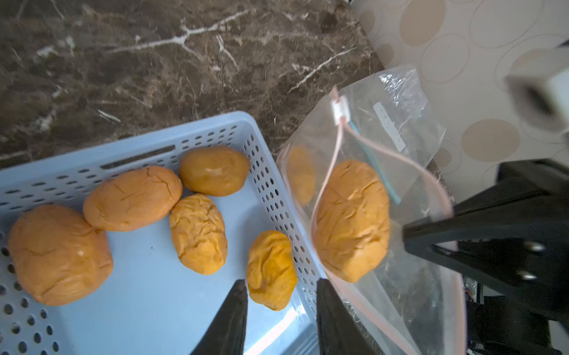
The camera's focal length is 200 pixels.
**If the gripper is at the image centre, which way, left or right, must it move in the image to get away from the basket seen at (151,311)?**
right

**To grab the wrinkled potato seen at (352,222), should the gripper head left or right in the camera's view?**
right

